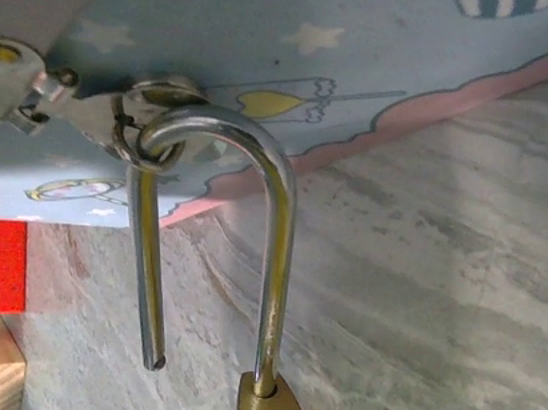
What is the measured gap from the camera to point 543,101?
7.5 cm

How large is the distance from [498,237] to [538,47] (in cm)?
2.7

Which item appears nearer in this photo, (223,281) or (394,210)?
(394,210)

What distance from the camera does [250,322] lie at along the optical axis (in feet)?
0.394

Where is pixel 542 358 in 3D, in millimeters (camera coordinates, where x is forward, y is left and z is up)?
(71, -38, -22)

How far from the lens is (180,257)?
0.477 feet

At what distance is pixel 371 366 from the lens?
0.093 metres

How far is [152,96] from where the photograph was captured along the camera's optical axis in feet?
0.221

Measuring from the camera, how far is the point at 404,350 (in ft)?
0.289

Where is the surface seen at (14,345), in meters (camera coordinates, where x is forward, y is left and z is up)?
(0.253, 0.129, -0.070)

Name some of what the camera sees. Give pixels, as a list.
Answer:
- Cinnamoroll tin [411,49]

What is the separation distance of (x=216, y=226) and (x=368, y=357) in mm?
56

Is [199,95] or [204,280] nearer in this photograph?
[199,95]

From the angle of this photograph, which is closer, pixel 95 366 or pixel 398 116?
pixel 398 116

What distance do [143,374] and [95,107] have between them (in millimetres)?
112

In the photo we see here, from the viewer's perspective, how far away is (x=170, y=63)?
0.211 feet

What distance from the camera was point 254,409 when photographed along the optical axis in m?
0.088
